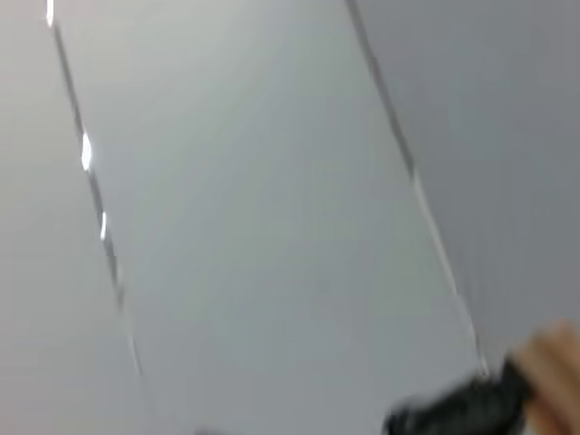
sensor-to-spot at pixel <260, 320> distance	87.6 cm
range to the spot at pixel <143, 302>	85.6 cm
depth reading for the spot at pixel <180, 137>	92.8 cm
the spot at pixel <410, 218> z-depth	95.3 cm
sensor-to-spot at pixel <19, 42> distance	92.0 cm
